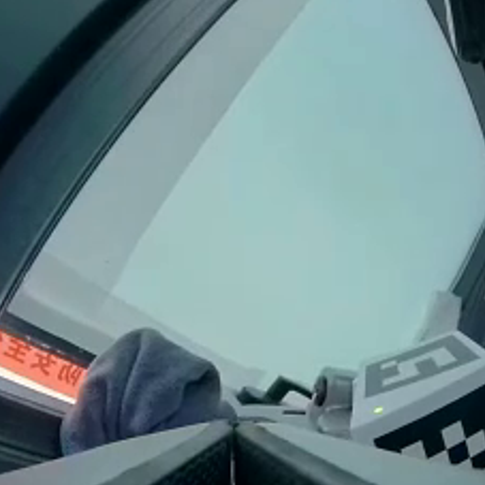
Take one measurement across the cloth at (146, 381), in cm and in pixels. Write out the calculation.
Physical size ≈ 8.4 cm
Edge pixels: (77, 398), (212, 366)
Size in pixels = √((212 - 77)² + (398 - 366)²) = 139 px
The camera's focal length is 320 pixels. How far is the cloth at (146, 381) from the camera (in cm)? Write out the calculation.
Distance = focal length × physical size / size in pixels = 320 × 8.4 / 139 = 19.3 cm
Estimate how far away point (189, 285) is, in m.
0.388
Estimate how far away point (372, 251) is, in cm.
52.4
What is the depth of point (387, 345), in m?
0.631
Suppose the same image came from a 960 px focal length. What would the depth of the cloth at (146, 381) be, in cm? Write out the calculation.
Distance = focal length × physical size / size in pixels = 960 × 8.4 / 139 = 58.0 cm
